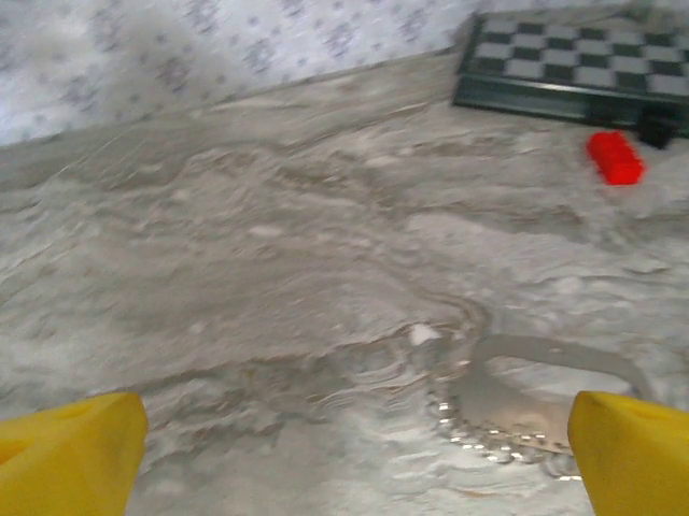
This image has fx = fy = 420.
<question>What's the lateral misalignment of the silver bottle opener relative to the jaws?
(A) left: 4 in
(B) right: 4 in</question>
<answer>B</answer>
<question>How far should the fingers shift up or down, in the wrist frame, to be in line with the silver bottle opener?
(A) down: 6 in
(B) up: 6 in</question>
<answer>A</answer>
<question>How far in front of the end effector tip, along its axis, is the silver bottle opener? A rough figure will do.</question>
<answer>5 in.</answer>
